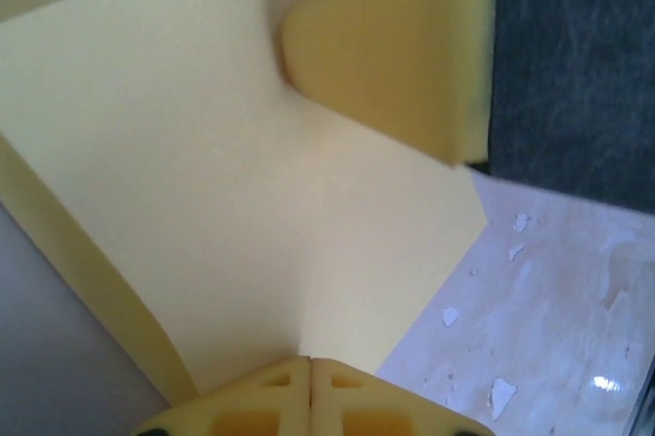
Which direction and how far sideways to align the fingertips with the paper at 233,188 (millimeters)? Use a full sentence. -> Taken left-right from the claw, the paper at 233,188 is located 14 mm to the left.
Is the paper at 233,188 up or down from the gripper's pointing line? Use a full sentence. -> In gripper coordinates, pointing straight at the paper at 233,188 requires the gripper to move up.
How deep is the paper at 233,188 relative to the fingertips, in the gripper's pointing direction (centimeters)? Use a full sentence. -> The forward distance from the fingertips along the approach axis to the paper at 233,188 is 0.7 cm.
